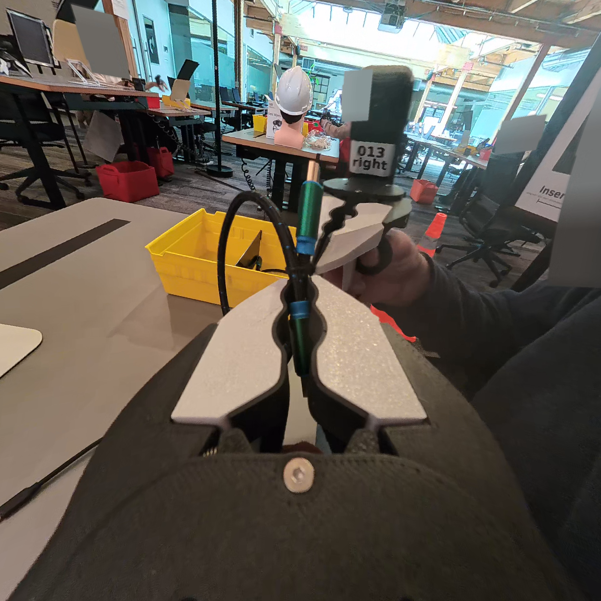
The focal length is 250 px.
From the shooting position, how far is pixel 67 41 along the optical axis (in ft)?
5.87

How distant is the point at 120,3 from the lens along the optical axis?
3.04 metres

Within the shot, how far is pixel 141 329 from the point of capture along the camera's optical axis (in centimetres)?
41.6

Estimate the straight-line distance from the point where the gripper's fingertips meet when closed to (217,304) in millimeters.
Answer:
381

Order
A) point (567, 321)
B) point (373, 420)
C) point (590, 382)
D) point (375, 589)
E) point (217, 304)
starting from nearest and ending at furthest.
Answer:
1. point (375, 589)
2. point (373, 420)
3. point (590, 382)
4. point (567, 321)
5. point (217, 304)

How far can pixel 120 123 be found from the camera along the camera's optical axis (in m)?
2.61

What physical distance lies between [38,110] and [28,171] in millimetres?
527

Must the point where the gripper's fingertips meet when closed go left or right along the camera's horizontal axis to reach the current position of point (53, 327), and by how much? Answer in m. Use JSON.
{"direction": "left", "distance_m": 0.386}

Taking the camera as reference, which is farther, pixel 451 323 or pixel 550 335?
pixel 451 323

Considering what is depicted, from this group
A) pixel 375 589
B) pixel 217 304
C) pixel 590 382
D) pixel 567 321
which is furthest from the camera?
pixel 217 304

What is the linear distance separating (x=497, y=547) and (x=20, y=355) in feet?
1.70

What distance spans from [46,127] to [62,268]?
264.1 centimetres

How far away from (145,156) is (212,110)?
53.08 inches

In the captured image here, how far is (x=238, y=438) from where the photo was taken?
0.191 feet

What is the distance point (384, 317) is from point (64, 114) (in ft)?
21.31

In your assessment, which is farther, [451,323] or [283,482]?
[451,323]

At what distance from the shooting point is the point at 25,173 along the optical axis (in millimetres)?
2200

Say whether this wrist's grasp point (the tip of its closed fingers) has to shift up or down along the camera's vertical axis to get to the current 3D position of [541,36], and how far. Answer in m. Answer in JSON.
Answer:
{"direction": "up", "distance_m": 4.836}

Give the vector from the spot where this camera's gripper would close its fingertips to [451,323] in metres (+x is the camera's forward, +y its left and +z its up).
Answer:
(0.171, -0.187, -0.039)

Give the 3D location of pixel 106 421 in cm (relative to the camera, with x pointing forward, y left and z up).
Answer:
(30.2, 23.2, -14.5)

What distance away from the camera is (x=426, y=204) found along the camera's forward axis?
4.16 m

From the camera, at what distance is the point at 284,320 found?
3.96 inches

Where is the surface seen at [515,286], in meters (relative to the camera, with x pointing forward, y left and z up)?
(0.493, -0.419, 0.027)

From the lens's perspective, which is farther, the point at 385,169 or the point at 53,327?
the point at 53,327

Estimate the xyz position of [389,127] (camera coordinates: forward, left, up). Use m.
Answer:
(0.208, -0.073, 0.143)

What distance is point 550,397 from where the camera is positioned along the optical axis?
224 millimetres

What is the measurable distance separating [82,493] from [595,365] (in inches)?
13.12
